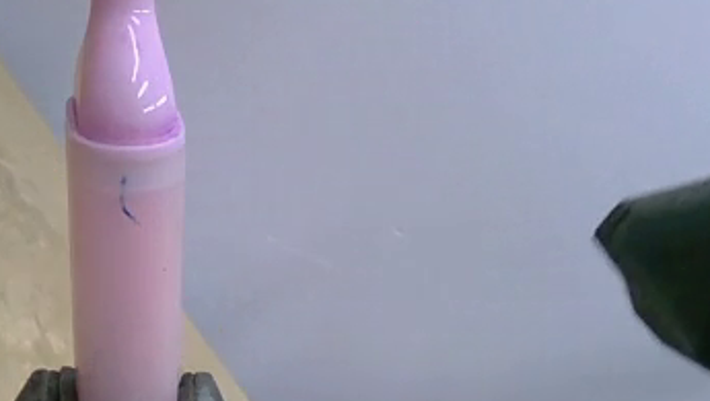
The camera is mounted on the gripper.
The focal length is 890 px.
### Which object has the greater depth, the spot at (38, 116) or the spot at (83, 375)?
That would be the spot at (38, 116).

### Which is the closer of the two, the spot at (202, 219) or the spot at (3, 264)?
The spot at (3, 264) is closer to the camera.

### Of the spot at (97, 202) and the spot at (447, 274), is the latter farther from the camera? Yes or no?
yes

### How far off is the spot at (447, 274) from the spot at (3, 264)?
36.3 cm

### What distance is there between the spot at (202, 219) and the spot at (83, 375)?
Just about 61.2 cm.

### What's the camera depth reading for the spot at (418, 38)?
Somewhere near 69.0 cm.

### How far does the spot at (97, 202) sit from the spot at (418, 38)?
I get 60.2 cm.

